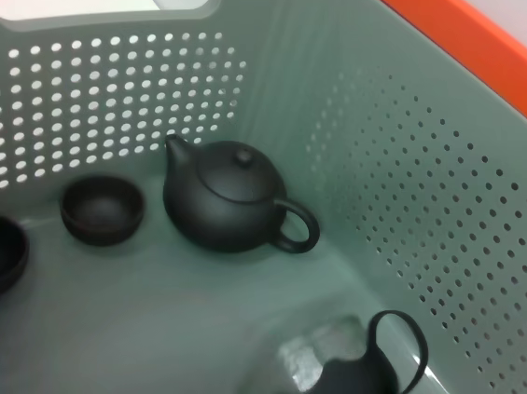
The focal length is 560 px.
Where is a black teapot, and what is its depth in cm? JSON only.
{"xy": [228, 193], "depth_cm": 35.2}
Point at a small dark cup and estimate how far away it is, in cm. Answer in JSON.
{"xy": [104, 210], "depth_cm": 34.2}
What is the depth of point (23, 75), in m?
0.28
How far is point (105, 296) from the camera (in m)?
0.33
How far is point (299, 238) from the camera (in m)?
0.40
